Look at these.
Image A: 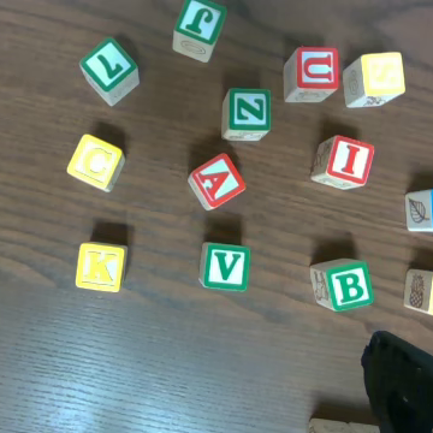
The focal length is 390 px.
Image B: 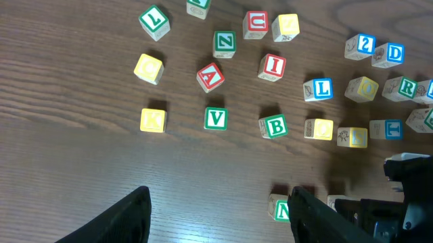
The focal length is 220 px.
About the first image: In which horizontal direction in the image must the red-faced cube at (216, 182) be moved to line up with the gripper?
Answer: left
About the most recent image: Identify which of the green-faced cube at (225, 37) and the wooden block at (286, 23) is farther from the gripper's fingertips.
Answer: wooden block
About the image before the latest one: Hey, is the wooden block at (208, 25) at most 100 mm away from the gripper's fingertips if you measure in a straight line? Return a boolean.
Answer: false
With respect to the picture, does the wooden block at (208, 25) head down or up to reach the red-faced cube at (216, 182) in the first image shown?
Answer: down
